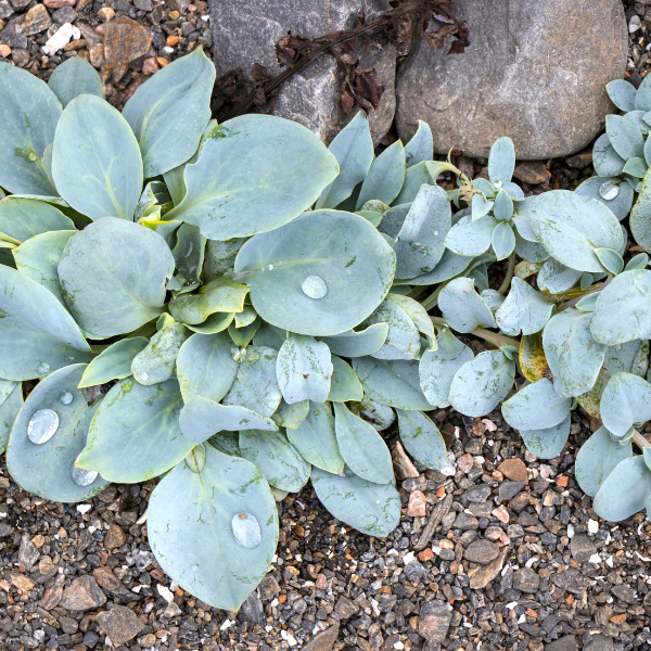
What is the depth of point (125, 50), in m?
0.596
